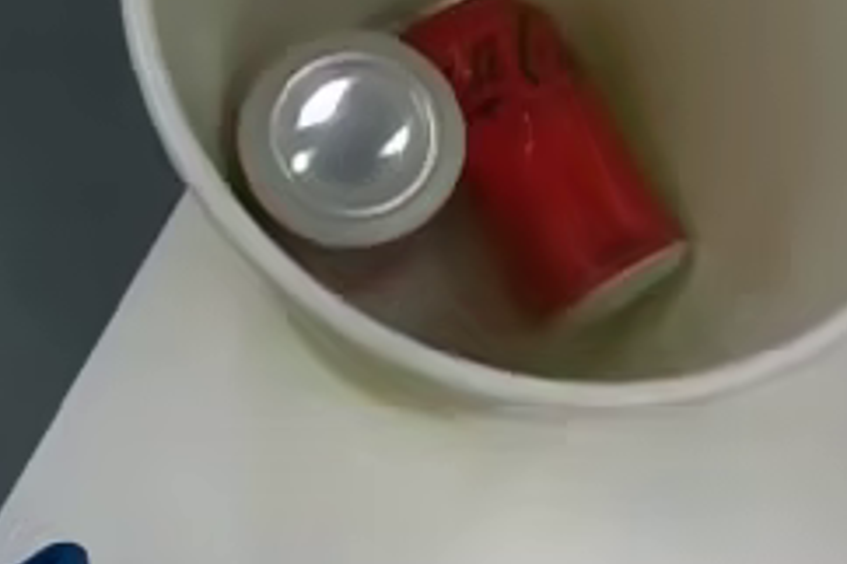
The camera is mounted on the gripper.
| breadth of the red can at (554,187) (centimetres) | 6 |
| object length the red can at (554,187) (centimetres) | 13 |
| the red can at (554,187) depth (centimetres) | 47 |
